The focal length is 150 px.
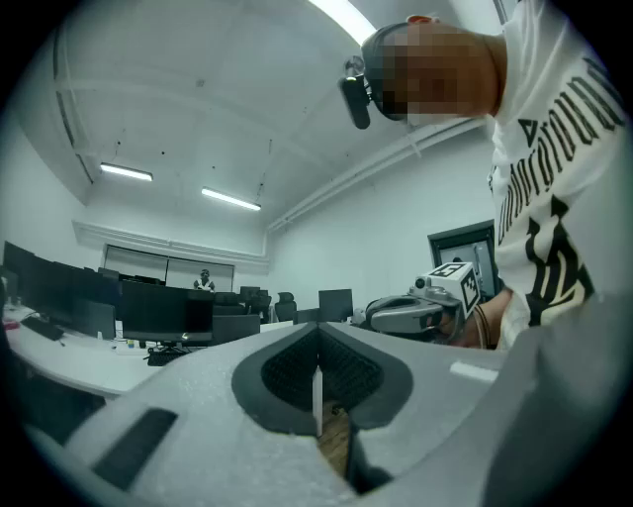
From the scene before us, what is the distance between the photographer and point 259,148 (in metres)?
2.132

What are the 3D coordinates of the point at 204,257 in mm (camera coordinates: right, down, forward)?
(-3005, 153, 3416)

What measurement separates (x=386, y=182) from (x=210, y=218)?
13.962 feet

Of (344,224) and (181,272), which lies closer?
(344,224)

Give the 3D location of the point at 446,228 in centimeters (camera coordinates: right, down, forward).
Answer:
(148.5, -27.6, 139.4)

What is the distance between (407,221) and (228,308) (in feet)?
8.606

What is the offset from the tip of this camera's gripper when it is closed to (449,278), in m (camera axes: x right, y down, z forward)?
(0.205, -0.011, 0.083)

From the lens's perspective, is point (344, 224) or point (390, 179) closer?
point (390, 179)

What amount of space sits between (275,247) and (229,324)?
3.600 meters

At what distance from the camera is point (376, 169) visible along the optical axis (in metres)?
1.920

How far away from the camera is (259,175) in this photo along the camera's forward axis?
109.62 inches

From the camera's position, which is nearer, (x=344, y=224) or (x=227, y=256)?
(x=344, y=224)

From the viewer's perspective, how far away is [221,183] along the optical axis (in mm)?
2859

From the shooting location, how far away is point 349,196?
2623 mm

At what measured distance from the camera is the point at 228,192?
10.412 feet

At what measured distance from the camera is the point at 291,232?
3944 millimetres

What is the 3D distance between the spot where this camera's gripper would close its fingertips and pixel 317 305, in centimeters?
289.6

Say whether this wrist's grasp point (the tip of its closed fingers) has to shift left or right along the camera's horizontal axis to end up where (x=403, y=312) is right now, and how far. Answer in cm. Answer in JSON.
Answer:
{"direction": "right", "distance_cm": 10.8}

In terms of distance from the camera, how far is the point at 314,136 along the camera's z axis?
6.450 feet

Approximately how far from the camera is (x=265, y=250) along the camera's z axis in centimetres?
409.4

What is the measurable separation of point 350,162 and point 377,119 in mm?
906

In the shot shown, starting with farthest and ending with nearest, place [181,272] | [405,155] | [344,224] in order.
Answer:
[181,272] → [344,224] → [405,155]

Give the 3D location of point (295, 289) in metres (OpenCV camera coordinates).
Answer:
(-0.522, 0.881, 3.430)

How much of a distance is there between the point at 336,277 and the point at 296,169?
2.189 meters

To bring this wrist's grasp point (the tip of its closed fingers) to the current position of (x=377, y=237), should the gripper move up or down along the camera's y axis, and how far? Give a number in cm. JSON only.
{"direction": "up", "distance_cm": 27.6}

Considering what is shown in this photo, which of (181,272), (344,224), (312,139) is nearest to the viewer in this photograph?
(312,139)

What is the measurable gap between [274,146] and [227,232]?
2811 millimetres
